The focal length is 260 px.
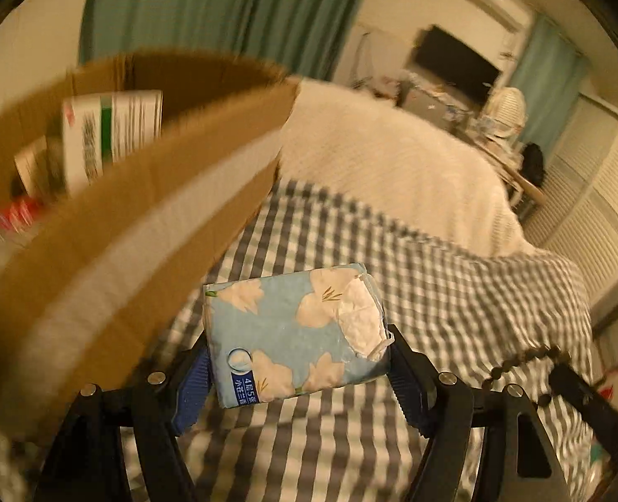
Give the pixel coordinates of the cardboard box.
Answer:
(116, 242)

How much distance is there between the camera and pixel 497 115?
1588 mm

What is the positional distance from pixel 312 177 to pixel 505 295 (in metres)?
0.308

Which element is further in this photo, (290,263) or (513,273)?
(513,273)

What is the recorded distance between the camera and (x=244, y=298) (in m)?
0.098

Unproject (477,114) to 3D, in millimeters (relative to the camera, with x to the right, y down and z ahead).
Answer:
(1489, -1213, 1666)

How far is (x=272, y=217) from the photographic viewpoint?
27.8cm

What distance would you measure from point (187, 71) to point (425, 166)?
1.302ft

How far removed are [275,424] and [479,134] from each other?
2374 millimetres

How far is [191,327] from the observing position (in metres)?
0.174

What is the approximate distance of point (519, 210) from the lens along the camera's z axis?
5.858ft

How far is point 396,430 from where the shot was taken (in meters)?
0.151

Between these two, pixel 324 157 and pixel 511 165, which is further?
pixel 511 165

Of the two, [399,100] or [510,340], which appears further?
[399,100]

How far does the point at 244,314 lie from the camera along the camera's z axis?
95 mm

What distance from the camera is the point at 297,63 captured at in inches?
68.92

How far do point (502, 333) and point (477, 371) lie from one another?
0.075 m

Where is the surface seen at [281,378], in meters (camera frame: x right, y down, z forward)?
(-0.010, 0.047, 0.086)

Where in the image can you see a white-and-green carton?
[112,130]
